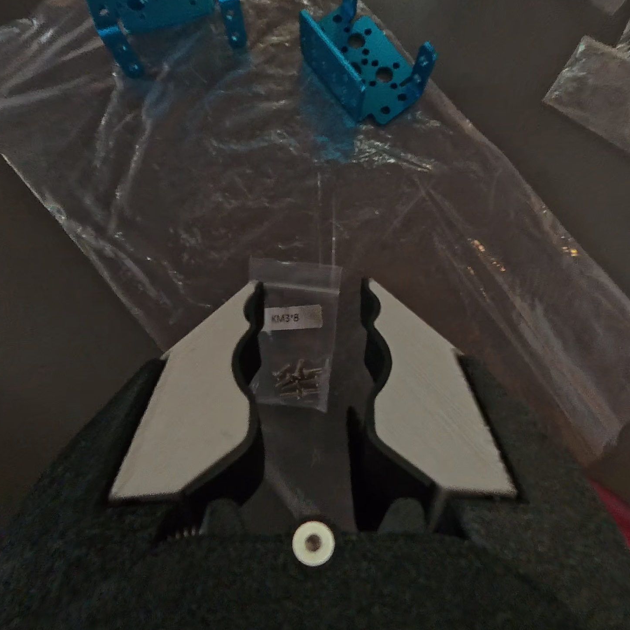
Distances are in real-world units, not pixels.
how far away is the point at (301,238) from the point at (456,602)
0.137 m
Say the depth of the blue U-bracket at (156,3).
0.142 m
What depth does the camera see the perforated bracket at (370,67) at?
0.166 m
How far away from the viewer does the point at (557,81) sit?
0.168 m
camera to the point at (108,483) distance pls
0.063 m
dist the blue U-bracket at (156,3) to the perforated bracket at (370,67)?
0.092 m
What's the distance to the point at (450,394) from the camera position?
0.081 m
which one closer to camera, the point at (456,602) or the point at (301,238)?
the point at (456,602)
